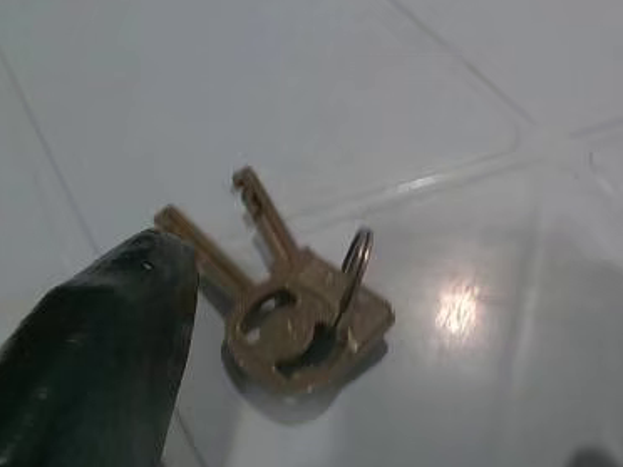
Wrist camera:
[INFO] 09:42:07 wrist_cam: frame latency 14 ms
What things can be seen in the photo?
two keys, a metal ring, a dark gripper finger
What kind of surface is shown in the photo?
a shiny white tiled surface
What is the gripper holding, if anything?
The gripper doesn't appear to be holding anything.
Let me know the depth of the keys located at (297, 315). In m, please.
0.129 meters
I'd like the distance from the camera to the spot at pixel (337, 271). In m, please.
0.137 meters
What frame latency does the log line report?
14 ms
